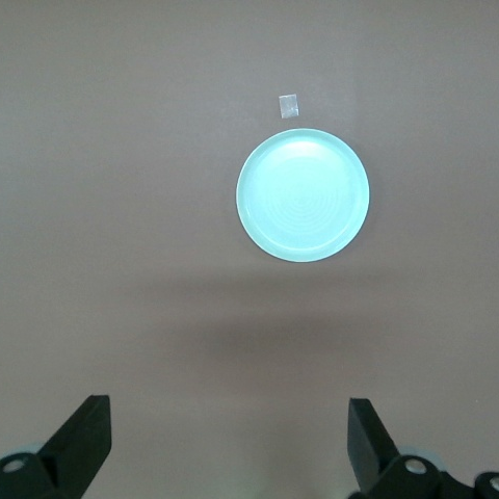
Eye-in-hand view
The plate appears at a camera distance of 56.3 centimeters.
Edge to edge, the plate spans 18.3 centimeters.
